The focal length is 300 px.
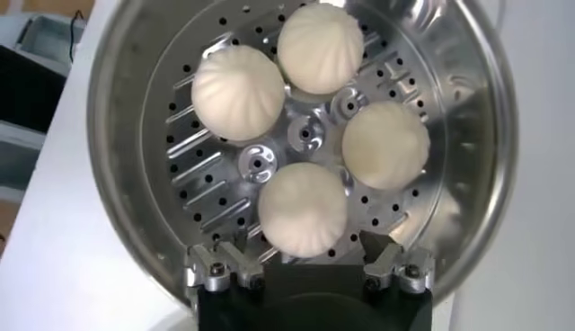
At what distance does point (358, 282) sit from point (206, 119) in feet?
0.521

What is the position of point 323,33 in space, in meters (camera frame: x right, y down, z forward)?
(0.026, -0.104, 0.230)

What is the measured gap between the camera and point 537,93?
1.590ft

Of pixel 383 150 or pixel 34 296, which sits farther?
pixel 34 296

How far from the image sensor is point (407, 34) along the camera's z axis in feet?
0.932

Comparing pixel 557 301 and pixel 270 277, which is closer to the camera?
pixel 270 277

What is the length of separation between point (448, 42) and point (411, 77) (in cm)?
4.4

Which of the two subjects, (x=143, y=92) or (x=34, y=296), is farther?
(x=34, y=296)

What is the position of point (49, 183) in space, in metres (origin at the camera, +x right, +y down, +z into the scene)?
(-0.307, 0.019, 0.375)

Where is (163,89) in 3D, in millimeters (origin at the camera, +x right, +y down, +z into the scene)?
(-107, -67, 251)

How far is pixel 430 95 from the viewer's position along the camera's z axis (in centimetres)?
28.9

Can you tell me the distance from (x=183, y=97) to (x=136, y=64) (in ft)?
0.152

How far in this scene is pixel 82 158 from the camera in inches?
15.13

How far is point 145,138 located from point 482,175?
27.1 cm

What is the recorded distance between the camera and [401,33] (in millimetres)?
286

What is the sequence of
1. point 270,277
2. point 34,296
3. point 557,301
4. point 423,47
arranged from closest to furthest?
point 270,277
point 423,47
point 34,296
point 557,301

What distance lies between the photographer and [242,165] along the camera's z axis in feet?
0.848

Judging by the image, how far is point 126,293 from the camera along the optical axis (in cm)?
37.1

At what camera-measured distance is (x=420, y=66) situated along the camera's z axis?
29.0 cm

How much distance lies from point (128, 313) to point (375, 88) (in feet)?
1.287

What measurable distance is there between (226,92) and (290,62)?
0.206 ft

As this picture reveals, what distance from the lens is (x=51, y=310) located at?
35.8 cm

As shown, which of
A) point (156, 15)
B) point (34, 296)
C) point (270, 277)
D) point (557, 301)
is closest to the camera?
point (270, 277)
